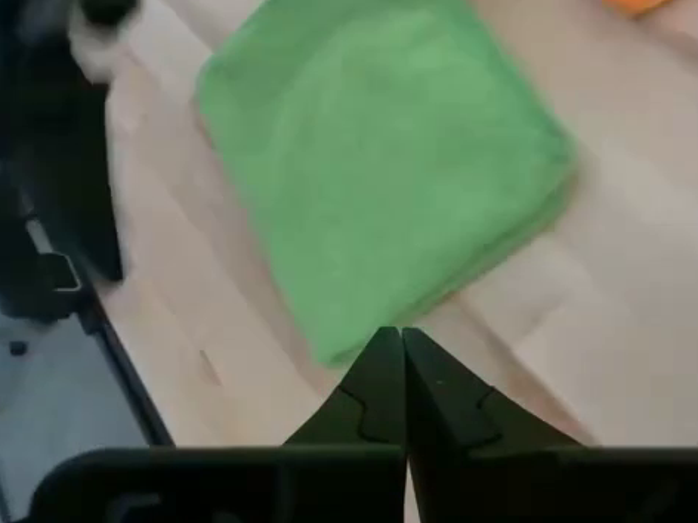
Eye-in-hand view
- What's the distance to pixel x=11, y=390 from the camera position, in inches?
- I'd say 76.5 in.
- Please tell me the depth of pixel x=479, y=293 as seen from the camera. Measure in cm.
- Pixel x=479, y=293 sits about 22.3 cm away.
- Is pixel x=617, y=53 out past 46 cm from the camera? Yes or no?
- no
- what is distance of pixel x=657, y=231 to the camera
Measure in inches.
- That's 7.5 in.
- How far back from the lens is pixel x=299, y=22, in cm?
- Roughly 29.6 cm from the viewpoint.
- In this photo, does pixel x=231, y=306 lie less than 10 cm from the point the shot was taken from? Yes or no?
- no
